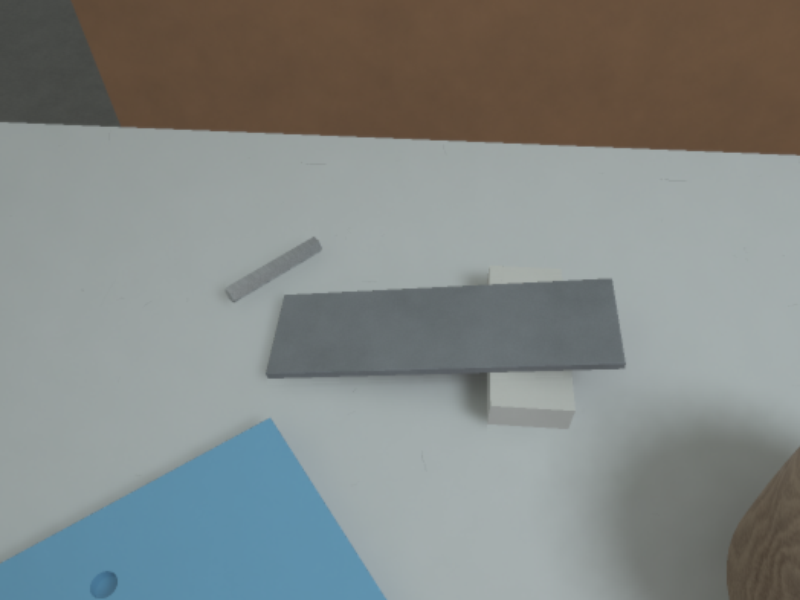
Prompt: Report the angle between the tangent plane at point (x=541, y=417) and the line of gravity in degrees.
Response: 0

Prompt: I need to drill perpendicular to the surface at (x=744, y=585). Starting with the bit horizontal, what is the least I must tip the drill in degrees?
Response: 4

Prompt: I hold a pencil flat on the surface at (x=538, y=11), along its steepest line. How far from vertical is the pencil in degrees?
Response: 0

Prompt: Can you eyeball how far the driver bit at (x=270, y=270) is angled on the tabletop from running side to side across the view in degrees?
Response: 41

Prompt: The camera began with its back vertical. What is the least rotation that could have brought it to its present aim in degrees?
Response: 49

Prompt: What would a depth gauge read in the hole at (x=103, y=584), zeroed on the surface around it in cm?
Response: 0.5

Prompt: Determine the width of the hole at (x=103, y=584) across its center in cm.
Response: 1.0

